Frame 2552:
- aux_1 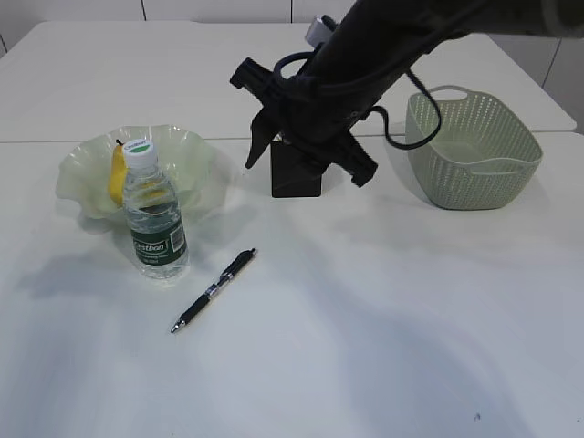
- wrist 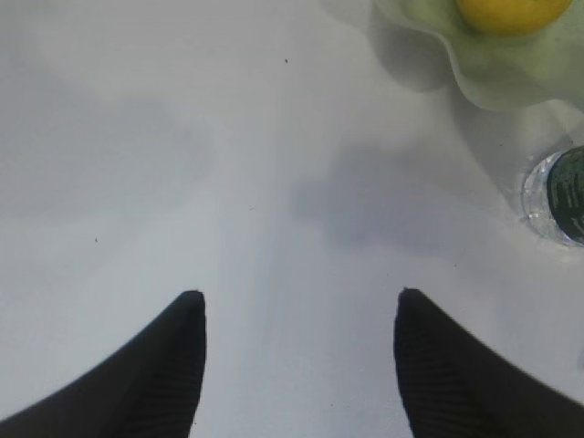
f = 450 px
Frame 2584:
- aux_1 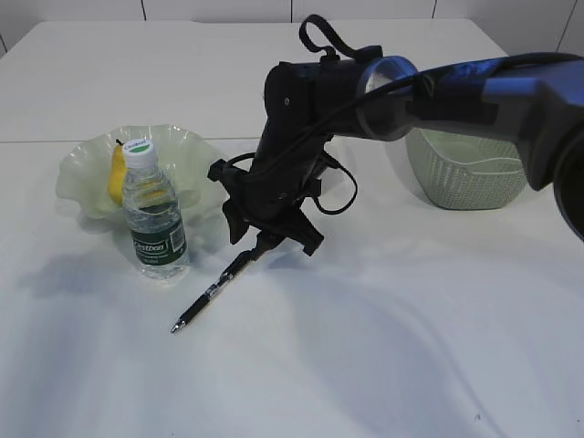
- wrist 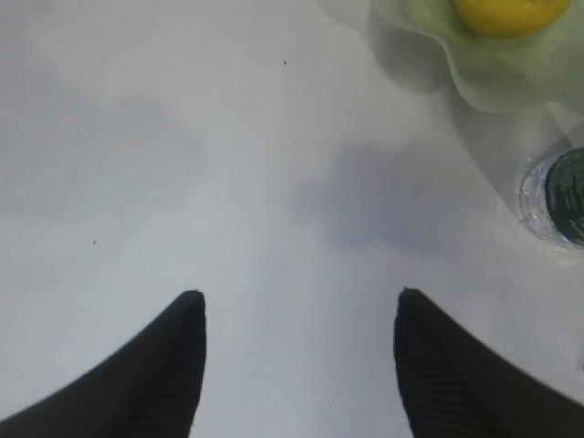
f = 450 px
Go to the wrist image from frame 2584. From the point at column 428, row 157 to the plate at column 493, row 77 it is 64 millimeters.
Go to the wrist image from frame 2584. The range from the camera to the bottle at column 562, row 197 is 231 millimeters.
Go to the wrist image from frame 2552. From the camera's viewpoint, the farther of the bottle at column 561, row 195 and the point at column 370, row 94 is the point at column 370, row 94.
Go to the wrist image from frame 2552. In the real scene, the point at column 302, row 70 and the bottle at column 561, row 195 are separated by 156 millimeters, point to point.
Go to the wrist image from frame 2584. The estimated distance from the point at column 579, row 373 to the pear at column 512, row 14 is 206 millimeters.
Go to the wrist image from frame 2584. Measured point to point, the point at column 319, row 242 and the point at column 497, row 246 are 106 millimeters apart.
